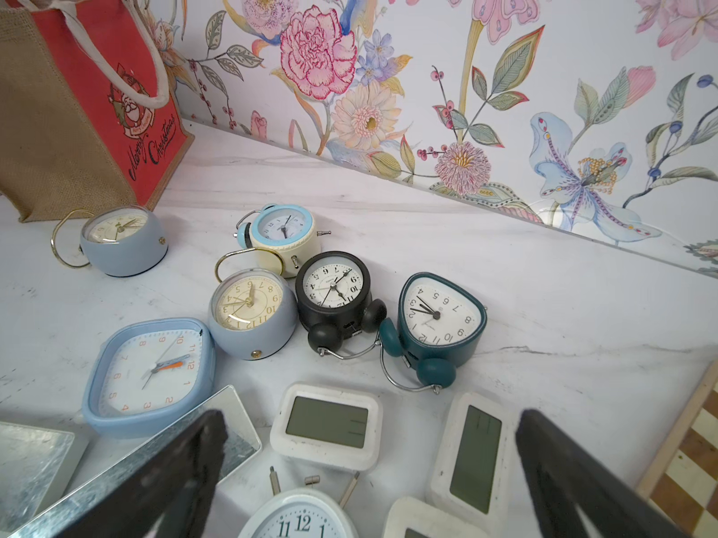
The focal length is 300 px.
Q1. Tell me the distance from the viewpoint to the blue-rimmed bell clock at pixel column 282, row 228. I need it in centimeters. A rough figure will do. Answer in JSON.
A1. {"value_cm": 38}

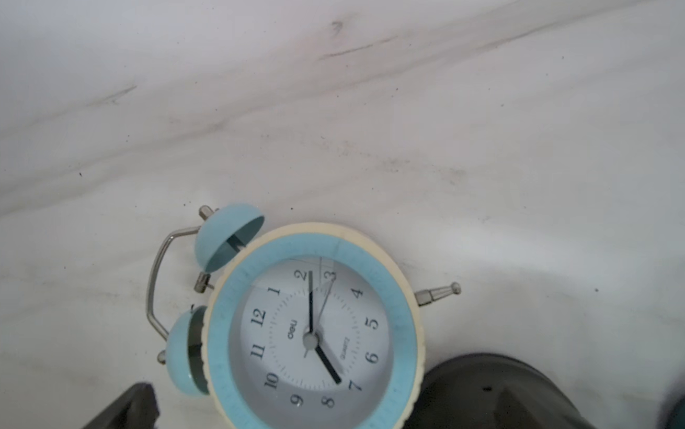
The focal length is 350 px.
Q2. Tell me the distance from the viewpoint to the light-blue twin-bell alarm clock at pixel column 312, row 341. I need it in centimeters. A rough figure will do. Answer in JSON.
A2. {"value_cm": 12}

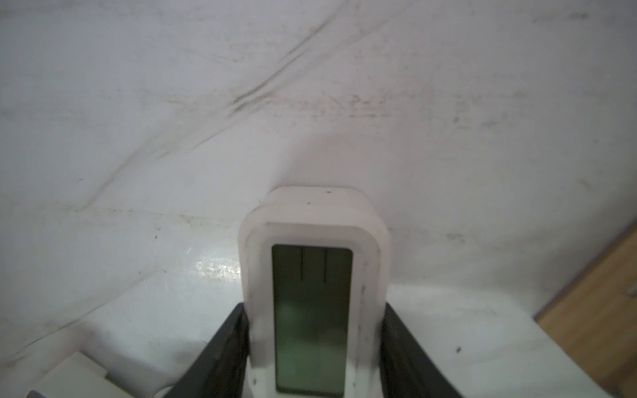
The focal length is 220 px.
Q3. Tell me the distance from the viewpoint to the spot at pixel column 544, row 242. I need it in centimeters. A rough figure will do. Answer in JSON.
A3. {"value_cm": 9}

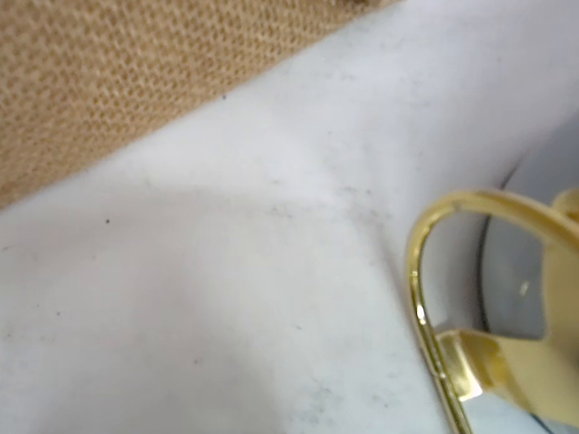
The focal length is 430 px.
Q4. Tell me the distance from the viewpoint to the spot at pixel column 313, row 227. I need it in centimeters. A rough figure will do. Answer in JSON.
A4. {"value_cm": 11}

